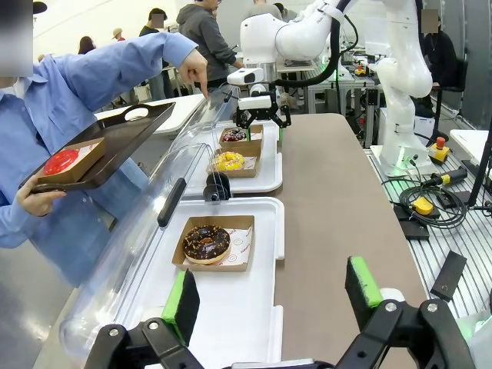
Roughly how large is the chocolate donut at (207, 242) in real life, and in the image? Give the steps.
True span ≈ 8.9 cm
Edge pixels: (183, 244), (229, 244)
Span in pixels = 229 - 183 = 46 px
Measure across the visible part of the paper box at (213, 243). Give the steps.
True span ≈ 14.6 cm
Edge pixels: (177, 243), (253, 243)
Span in pixels = 253 - 177 = 76 px
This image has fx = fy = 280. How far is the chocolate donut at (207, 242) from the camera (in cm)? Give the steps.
Depth = focal length * true span / span in pixels = 280 * 8.9 / 46 = 54.2 cm
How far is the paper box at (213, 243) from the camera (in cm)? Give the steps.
Depth = focal length * true span / span in pixels = 280 * 14.6 / 76 = 53.8 cm
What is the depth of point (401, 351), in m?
0.314
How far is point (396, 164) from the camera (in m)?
0.926
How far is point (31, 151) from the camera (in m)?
0.495
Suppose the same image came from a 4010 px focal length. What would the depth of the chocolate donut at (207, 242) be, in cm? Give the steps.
Depth = focal length * true span / span in pixels = 4010 * 8.9 / 46 = 775.8 cm
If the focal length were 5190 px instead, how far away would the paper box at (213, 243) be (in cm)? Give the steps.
Depth = focal length * true span / span in pixels = 5190 * 14.6 / 76 = 997.0 cm
